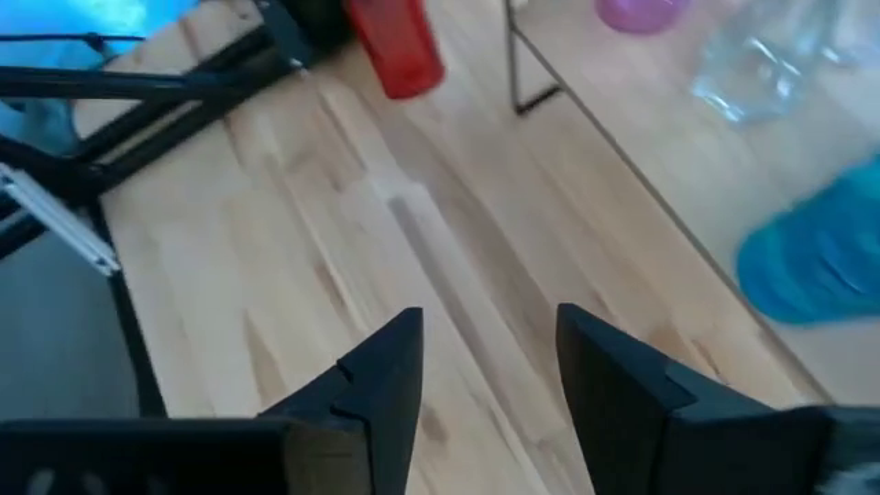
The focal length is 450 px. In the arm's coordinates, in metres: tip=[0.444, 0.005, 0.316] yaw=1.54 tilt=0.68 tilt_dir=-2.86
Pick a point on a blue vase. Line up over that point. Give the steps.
Blue vase: pixel (807, 260)
Going straight down, the gripper lands at: (544, 365)
Offset right in the image ≈ 0.125 m
Offset up in the image ≈ 0.038 m
Image right, in the arm's axes = (cos(yaw), sin(yaw)) = (cos(1.54), sin(1.54)) = (0.031, 1.000)
Image up, in the arm's axes = (-sin(yaw), cos(yaw)) = (-1.000, 0.031)
Move = offset right · image right + offset up · image up = 0.125 · (0.031, 1.000) + 0.038 · (-1.000, 0.031) = (-0.034, 0.126) m
Target = tip + move = (0.444, 0.005) + (-0.034, 0.126) = (0.410, 0.131) m
Distance to move = √((-0.034)² + 0.126²) = 0.131 m
Lined up before the move (within 0.02 m)? 0.131 ≥ 0.02, so no
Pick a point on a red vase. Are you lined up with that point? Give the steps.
Red vase: pixel (392, 28)
Going straight down, the gripper lands at: (544, 365)
Offset right in the image ≈ -0.097 m
Offset up in the image ≈ 0.249 m
Image right, in the arm's axes = (cos(yaw), sin(yaw)) = (cos(1.54), sin(1.54)) = (0.031, 1.000)
Image up, in the arm's axes = (-sin(yaw), cos(yaw)) = (-1.000, 0.031)
Move = offset right · image right + offset up · image up = -0.097 · (0.031, 1.000) + 0.249 · (-1.000, 0.031) = (-0.252, -0.089) m
Target = tip + move = (0.444, 0.005) + (-0.252, -0.089) = (0.192, -0.084) m
Distance to move = √((-0.252)² + (-0.089)²) = 0.267 m
Lined up (within 0.02 m)? 0.267 ≥ 0.02, so no
